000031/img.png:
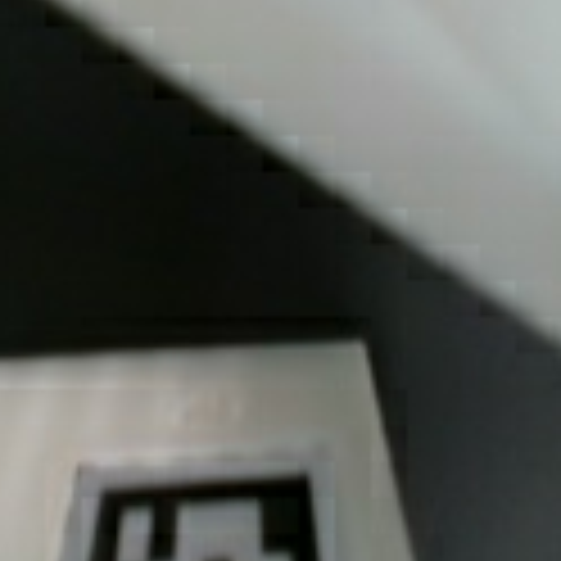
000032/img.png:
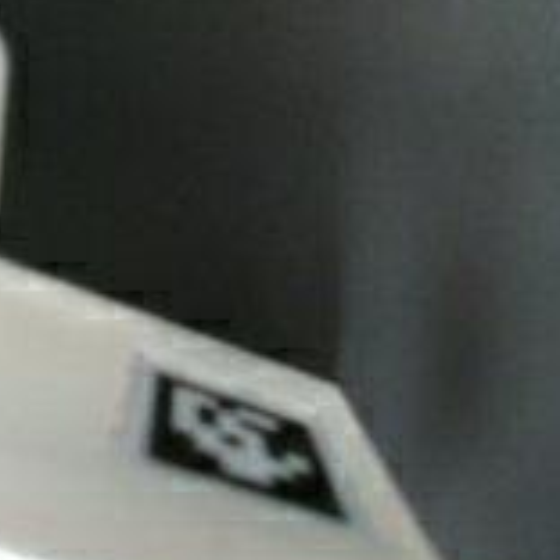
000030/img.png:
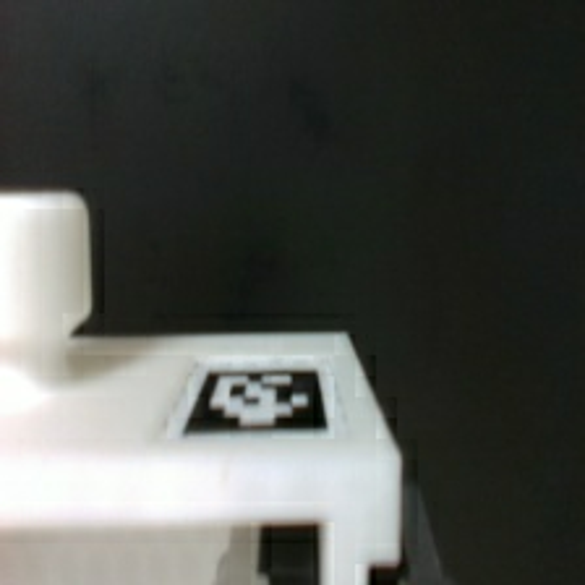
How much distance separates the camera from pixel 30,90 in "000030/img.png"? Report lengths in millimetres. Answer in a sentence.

Pixel 30,90 in "000030/img.png" lies at roughly 121 mm from the camera.

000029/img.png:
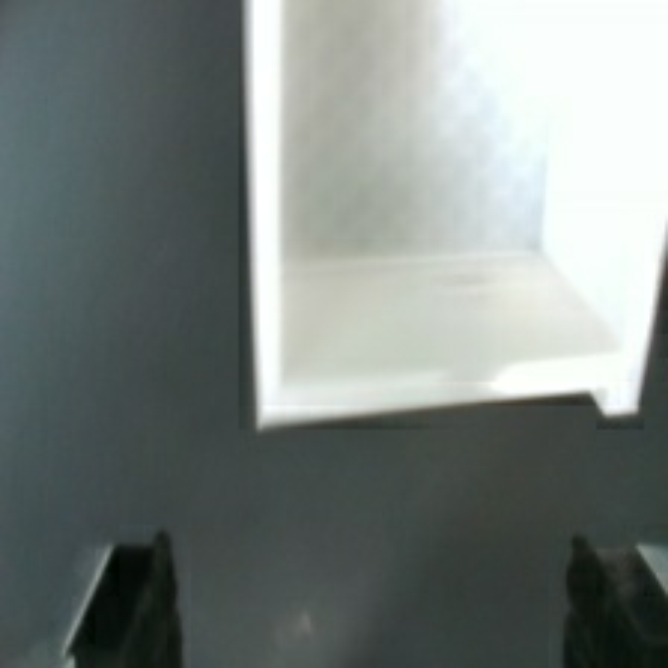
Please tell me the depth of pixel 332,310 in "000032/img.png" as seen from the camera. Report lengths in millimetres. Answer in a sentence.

The distance between the camera and pixel 332,310 in "000032/img.png" comes out to 90 mm.

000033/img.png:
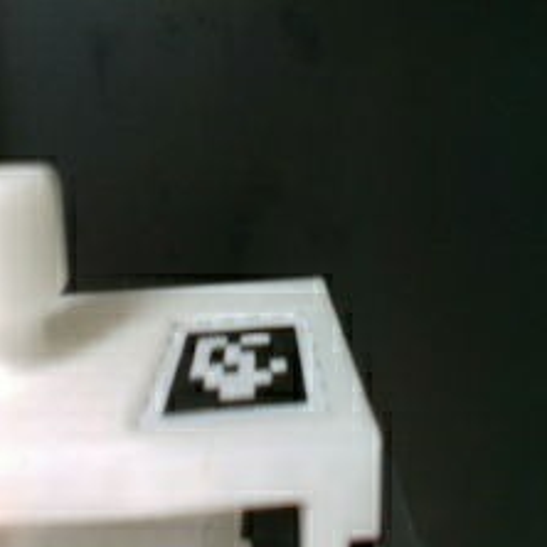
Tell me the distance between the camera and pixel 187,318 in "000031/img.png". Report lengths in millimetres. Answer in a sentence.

Relative to the camera, pixel 187,318 in "000031/img.png" sits at a depth of 83 mm.

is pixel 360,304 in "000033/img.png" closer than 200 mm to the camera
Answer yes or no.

yes

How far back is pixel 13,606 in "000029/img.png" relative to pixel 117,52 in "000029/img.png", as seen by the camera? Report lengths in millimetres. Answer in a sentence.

Measured from the camera, pixel 13,606 in "000029/img.png" sits behind pixel 117,52 in "000029/img.png" by 32 mm.

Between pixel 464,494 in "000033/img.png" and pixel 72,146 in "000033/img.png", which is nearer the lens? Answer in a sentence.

Between pixel 72,146 in "000033/img.png" and pixel 464,494 in "000033/img.png", the lens is nearest to pixel 72,146 in "000033/img.png".

